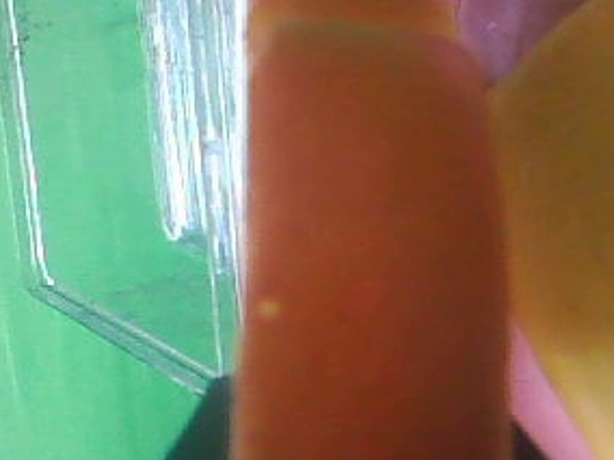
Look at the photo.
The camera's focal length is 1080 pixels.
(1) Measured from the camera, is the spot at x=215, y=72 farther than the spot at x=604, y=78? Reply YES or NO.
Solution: YES
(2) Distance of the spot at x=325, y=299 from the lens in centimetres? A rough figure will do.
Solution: 7
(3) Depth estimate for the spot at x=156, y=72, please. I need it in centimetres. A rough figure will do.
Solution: 35
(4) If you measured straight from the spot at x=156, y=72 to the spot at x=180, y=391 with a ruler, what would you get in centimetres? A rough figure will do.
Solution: 12
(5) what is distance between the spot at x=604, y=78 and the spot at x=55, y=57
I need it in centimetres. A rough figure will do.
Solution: 24
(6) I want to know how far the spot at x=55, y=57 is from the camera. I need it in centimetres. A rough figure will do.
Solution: 36
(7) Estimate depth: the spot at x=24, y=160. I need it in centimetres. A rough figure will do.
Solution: 35
